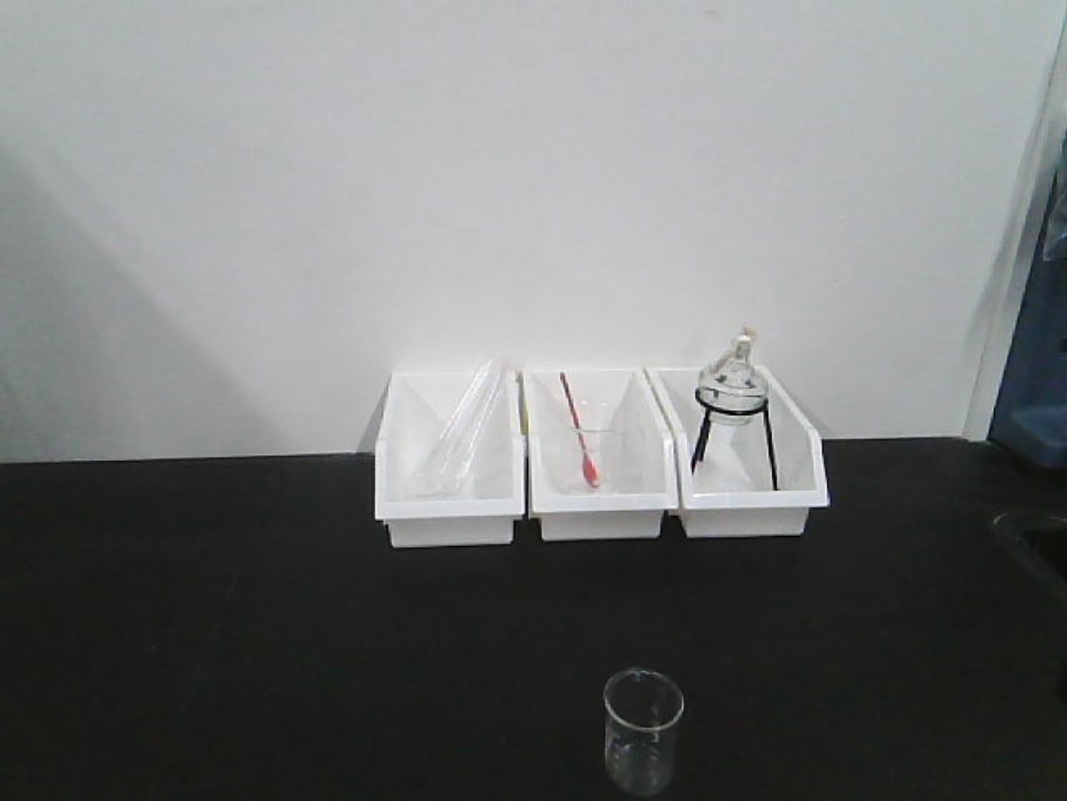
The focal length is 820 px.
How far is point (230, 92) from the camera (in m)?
0.888
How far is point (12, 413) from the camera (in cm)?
101.1
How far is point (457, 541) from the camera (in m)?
0.879
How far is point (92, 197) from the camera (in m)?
0.919
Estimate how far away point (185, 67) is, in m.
0.875
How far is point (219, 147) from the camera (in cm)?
91.1
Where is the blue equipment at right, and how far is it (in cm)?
(1029, 426), 104.5 cm
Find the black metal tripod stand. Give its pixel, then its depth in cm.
(701, 444), 105.3 cm
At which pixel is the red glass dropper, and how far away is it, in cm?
(589, 466), 98.5 cm
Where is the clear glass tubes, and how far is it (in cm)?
(457, 423), 103.0 cm
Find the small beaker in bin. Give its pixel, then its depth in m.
(592, 449), 0.994 m
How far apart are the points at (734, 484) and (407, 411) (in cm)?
41.4
